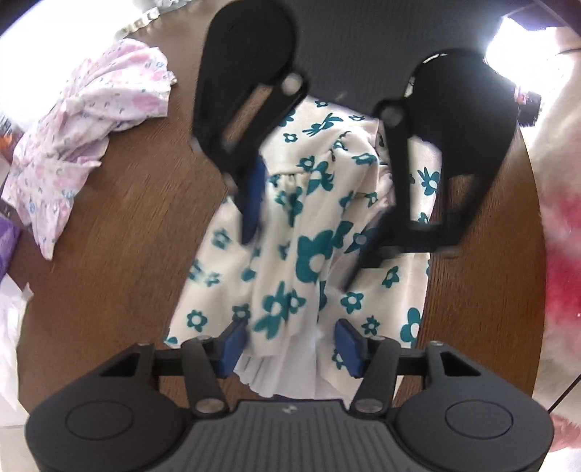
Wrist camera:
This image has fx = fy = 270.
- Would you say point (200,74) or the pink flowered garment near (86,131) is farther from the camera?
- The pink flowered garment near (86,131)
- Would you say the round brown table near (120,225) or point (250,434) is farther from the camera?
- The round brown table near (120,225)
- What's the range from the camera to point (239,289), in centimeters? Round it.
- 18 centimeters
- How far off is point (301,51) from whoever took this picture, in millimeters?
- 78 millimeters
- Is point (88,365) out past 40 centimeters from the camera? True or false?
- False
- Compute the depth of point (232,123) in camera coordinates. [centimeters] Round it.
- 11 centimeters
